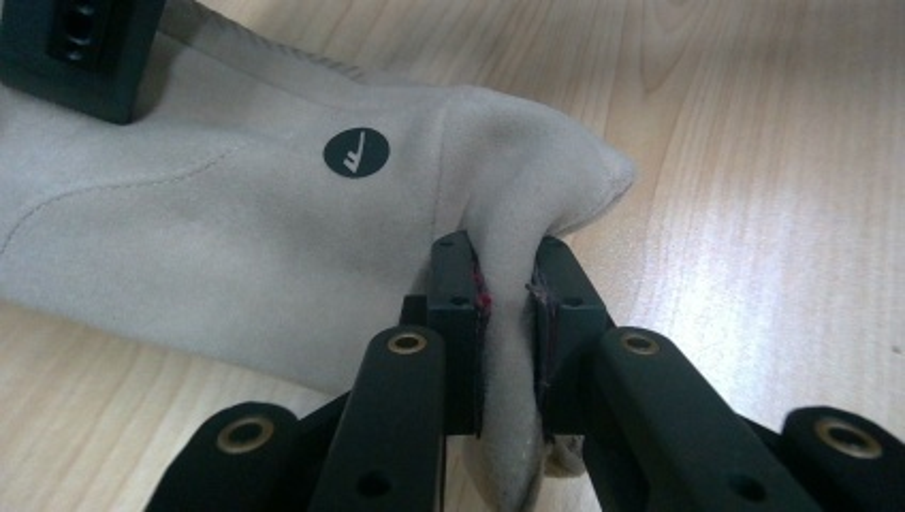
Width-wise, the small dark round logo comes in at 2.0 cm.
